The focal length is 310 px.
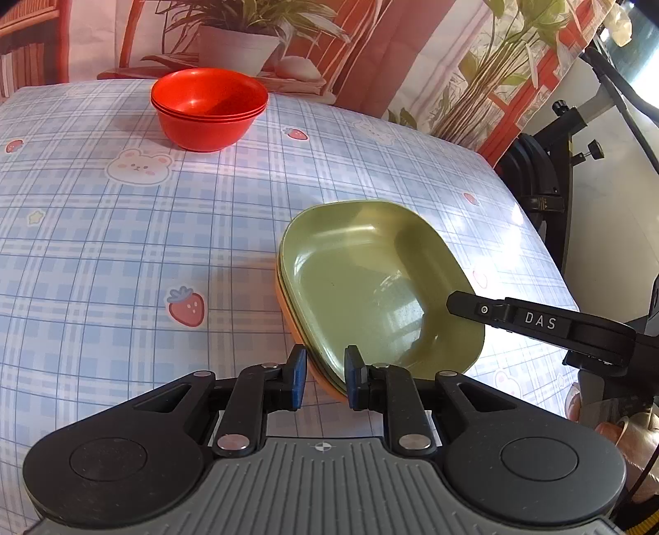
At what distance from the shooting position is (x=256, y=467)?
0.051 m

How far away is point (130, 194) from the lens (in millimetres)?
222

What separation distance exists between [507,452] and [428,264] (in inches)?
7.77

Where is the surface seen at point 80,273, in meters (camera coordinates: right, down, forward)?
(-0.176, -0.003, 0.173)

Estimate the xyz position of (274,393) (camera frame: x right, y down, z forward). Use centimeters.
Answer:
(-1.5, 3.7, 9.3)

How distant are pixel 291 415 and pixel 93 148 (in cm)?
31.5

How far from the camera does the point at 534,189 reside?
719 millimetres

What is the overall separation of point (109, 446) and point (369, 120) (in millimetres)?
527

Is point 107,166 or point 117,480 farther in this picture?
point 107,166

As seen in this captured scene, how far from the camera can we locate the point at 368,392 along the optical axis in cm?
9.9

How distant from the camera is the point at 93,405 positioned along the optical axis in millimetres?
136

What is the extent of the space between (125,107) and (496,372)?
0.519 m

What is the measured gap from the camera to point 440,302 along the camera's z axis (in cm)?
22.5

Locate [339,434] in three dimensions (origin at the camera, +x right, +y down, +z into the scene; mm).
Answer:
(11, 104, 185)

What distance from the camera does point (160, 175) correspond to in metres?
0.245

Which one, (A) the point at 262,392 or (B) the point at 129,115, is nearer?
(A) the point at 262,392

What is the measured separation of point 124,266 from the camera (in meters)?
0.191

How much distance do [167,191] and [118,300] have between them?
11.0 cm

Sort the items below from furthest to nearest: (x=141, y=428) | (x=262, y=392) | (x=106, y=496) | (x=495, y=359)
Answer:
1. (x=495, y=359)
2. (x=262, y=392)
3. (x=141, y=428)
4. (x=106, y=496)

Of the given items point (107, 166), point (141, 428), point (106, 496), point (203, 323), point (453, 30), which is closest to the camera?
point (106, 496)

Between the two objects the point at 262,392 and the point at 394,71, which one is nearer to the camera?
the point at 262,392

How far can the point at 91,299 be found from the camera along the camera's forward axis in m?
0.168

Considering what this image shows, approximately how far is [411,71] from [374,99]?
104 millimetres
